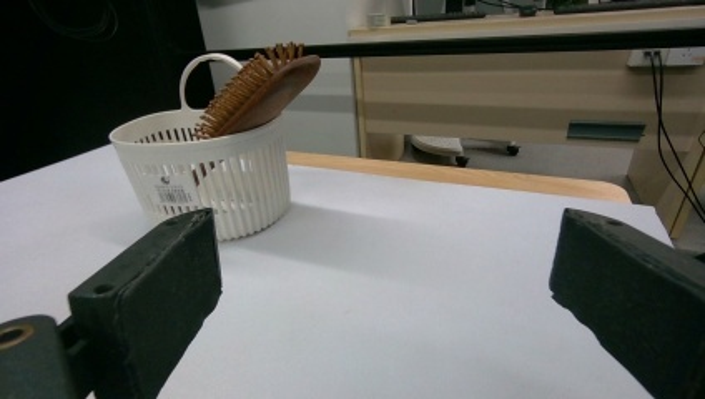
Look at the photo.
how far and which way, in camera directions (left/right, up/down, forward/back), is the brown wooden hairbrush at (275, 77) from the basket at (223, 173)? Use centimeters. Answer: Right: 5.2 centimeters, up: 6.8 centimeters and back: 4.1 centimeters
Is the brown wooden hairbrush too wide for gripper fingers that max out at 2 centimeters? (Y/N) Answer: Y
